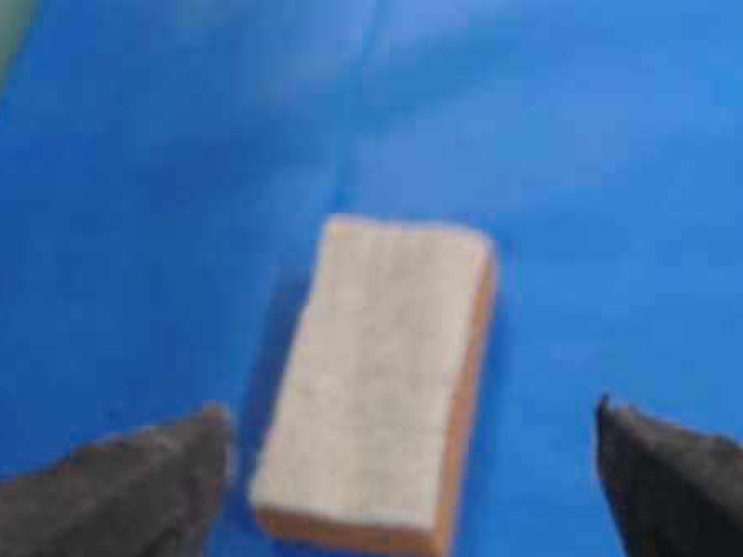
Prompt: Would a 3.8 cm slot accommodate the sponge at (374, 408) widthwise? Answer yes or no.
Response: No.

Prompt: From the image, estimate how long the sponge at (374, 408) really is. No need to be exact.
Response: 11 cm.

